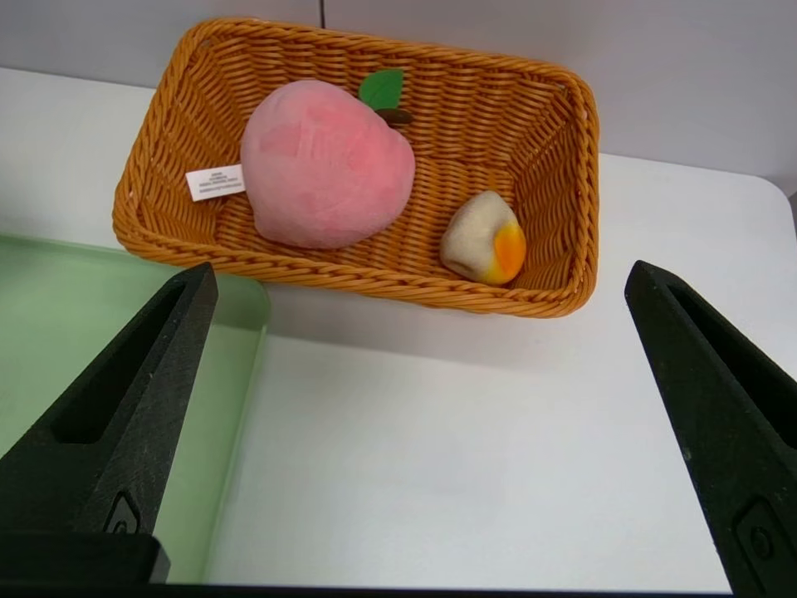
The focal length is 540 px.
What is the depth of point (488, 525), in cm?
34.7
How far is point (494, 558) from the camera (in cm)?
33.9
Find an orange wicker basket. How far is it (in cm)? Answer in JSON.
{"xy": [503, 129], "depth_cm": 41.8}
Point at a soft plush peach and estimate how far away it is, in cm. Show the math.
Location: (325, 159)
Opposite edges: (242, 164), (414, 164)
Size in pixels = 414 - 242 = 172 px
Real size ~ 11.6 cm
Depth = focal length * real size / size in pixels = 540 * 11.6 / 172 = 36.4 cm
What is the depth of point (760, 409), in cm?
8.2
